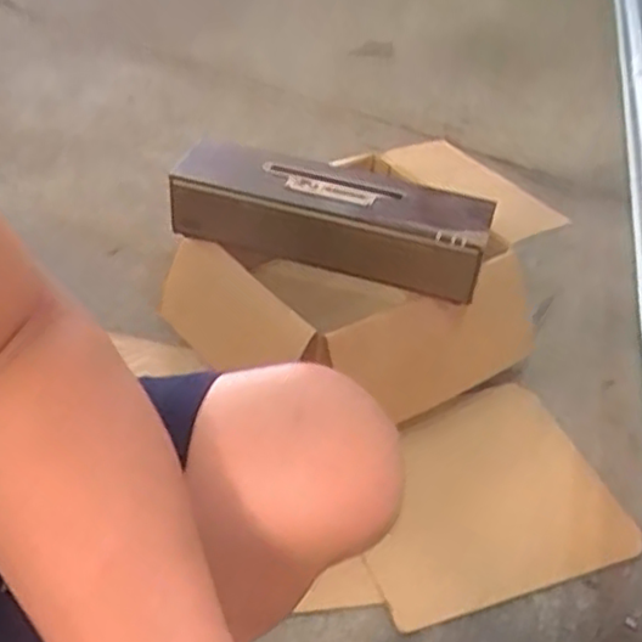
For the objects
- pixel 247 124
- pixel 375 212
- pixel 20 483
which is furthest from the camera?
pixel 247 124

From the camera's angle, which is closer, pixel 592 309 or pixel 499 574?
pixel 499 574

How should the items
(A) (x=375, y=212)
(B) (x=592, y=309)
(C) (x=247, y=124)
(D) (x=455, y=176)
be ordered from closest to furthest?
(A) (x=375, y=212) → (B) (x=592, y=309) → (D) (x=455, y=176) → (C) (x=247, y=124)

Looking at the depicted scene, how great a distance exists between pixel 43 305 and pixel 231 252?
641 millimetres

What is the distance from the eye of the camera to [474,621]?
2.529ft

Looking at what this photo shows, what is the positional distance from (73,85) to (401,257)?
1233 mm

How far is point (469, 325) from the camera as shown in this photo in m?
0.97

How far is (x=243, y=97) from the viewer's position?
1.64 m

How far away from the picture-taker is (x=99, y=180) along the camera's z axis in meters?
1.34

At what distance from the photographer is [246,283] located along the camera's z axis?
3.168ft

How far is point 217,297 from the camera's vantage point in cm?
100.5

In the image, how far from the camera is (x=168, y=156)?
149.7 cm

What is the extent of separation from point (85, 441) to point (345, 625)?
1.667 feet

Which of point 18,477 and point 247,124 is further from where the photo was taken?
point 247,124

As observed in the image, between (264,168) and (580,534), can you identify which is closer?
(580,534)

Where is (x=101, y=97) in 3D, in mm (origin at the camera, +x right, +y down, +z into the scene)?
(-492, -500, 1749)

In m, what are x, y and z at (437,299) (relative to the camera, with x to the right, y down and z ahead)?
(0.139, -0.026, 0.946)

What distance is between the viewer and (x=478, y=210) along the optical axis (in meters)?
0.97

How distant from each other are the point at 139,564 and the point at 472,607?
0.56 meters

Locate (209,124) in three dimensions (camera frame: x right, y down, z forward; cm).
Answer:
(-22.6, -39.9, 159.1)

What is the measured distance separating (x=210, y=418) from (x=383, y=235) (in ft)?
1.80

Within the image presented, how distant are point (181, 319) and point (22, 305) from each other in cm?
71.6

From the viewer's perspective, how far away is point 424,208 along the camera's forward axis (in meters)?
0.93
